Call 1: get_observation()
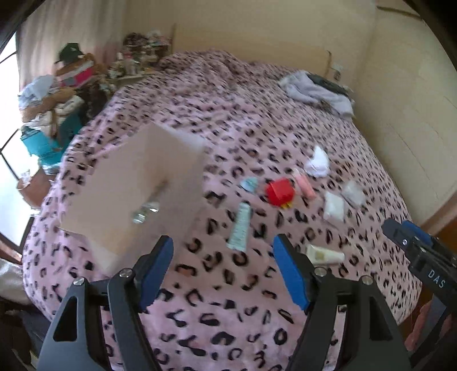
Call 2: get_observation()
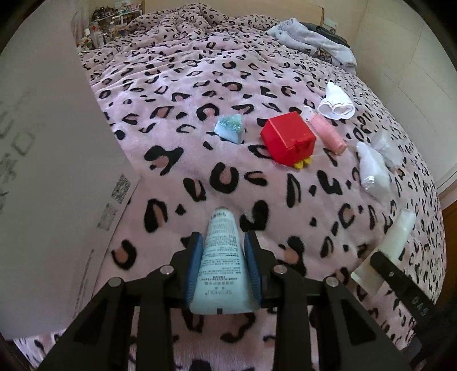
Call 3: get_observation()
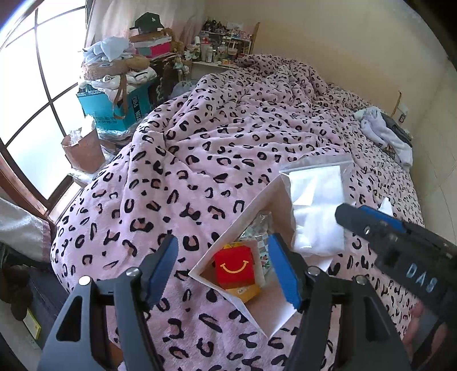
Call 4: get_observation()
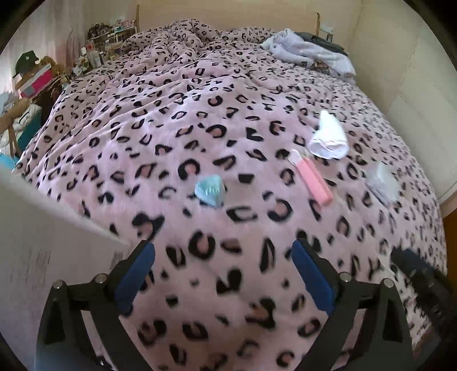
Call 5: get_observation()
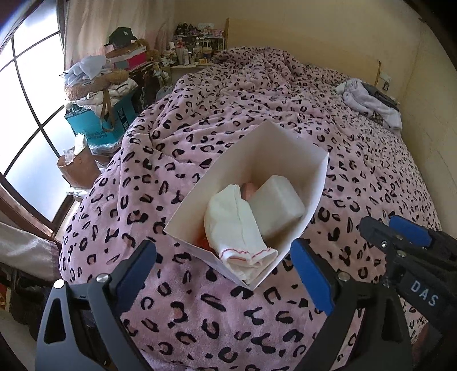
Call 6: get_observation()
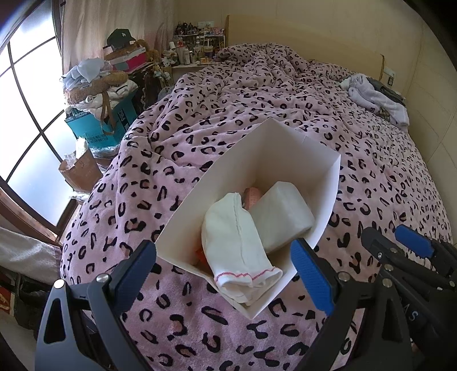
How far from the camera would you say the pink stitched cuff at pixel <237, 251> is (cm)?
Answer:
16.4 centimetres
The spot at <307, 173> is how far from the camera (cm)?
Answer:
22.0 centimetres
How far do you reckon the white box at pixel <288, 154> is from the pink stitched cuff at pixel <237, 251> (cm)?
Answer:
14.1 centimetres
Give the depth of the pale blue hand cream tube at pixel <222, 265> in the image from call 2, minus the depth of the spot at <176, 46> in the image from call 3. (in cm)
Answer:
-85.5 centimetres
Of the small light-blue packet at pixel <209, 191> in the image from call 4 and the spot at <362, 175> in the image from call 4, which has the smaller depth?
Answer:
the small light-blue packet at pixel <209, 191> in the image from call 4
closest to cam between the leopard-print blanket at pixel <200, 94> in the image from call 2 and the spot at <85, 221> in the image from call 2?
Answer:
the spot at <85, 221> in the image from call 2
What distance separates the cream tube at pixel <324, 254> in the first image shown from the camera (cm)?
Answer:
33.8 centimetres
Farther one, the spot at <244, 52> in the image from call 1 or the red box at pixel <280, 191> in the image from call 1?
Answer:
the spot at <244, 52> in the image from call 1
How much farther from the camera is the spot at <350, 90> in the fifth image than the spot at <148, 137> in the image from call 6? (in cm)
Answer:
29.3 centimetres
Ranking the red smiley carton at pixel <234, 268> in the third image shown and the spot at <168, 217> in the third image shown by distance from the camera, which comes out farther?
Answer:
the spot at <168, 217> in the third image shown
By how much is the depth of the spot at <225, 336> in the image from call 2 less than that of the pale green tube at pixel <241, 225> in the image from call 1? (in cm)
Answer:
24.6 centimetres
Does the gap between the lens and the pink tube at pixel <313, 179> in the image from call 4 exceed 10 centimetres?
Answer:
yes
